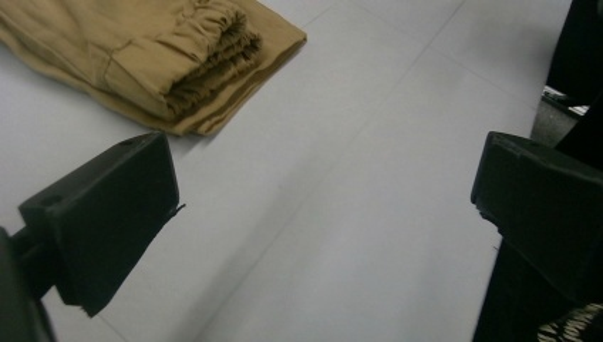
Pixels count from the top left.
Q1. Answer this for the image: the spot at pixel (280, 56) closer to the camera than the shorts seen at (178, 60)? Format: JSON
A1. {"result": false}

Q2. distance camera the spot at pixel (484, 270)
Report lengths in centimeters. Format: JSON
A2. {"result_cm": 17.4}

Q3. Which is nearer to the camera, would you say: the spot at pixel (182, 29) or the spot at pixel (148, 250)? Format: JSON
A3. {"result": "spot at pixel (148, 250)"}

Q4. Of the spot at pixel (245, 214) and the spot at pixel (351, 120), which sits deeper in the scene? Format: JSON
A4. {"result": "spot at pixel (351, 120)"}

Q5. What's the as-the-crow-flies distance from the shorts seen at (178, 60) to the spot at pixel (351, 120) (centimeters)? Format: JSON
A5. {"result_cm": 11.5}

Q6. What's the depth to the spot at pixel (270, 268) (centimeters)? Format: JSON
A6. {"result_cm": 15.2}

